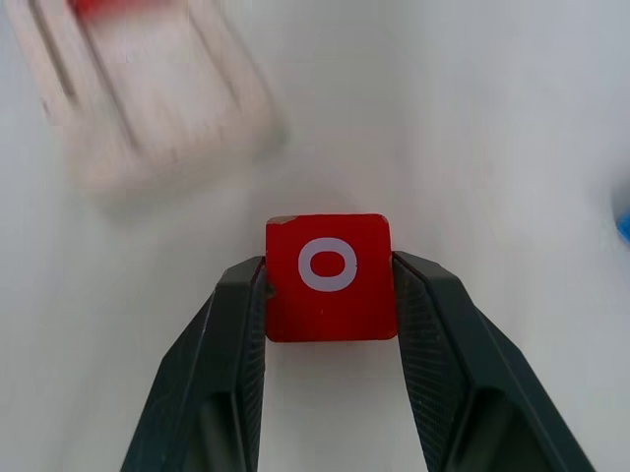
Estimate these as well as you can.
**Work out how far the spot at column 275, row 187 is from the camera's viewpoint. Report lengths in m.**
Depth: 0.119 meters.

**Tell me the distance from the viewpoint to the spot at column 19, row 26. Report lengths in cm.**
The spot at column 19, row 26 sits about 11.0 centimeters away.

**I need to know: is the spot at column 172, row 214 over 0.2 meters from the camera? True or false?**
false

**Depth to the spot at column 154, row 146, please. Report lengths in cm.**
11.0 centimeters or so.

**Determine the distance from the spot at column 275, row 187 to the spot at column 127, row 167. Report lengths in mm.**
Looks like 42 millimeters.

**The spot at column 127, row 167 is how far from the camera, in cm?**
Approximately 10.8 centimeters.

